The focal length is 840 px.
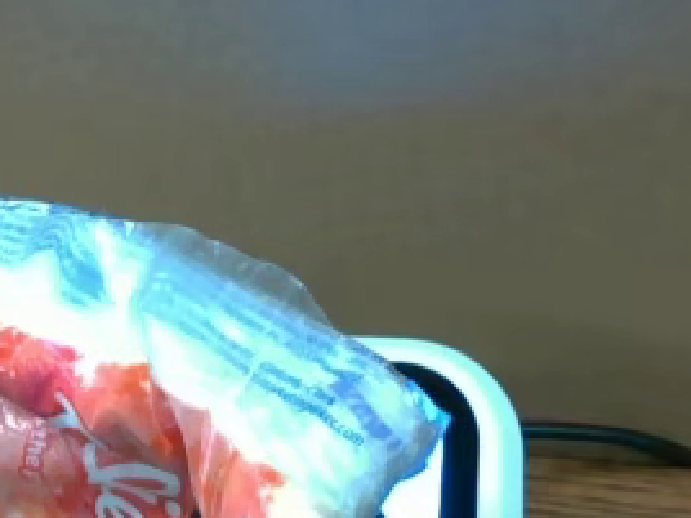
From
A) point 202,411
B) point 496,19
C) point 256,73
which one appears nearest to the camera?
point 202,411

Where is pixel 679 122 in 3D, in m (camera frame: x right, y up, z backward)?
(0.072, 0.030, -0.184)

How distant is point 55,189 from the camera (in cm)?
23.8

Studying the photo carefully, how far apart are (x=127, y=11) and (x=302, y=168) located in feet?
0.190

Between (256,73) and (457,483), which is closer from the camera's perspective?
(457,483)

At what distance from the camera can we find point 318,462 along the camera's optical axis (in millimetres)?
82

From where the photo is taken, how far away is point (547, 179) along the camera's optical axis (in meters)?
0.200

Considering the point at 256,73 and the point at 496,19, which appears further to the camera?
the point at 256,73

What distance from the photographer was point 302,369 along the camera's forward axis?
0.298 ft

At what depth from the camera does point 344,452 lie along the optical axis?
0.084 m

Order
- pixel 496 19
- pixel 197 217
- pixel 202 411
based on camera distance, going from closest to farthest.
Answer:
pixel 202 411 → pixel 496 19 → pixel 197 217

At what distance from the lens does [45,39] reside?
20.7 cm

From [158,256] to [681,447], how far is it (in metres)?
0.193

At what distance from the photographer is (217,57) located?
19.9 cm

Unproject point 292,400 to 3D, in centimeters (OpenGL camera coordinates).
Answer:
(-0.6, -1.5, -8.7)

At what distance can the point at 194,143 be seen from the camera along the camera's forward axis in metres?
0.217

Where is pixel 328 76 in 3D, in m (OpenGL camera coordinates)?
(-0.004, 0.043, -0.196)

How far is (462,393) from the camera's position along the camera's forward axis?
0.165m

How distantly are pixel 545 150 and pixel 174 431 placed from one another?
0.427 ft

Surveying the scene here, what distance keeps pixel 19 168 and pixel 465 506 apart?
160 mm

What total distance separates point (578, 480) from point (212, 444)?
18.8 centimetres

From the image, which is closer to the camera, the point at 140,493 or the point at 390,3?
the point at 140,493

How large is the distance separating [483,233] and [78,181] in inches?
4.48
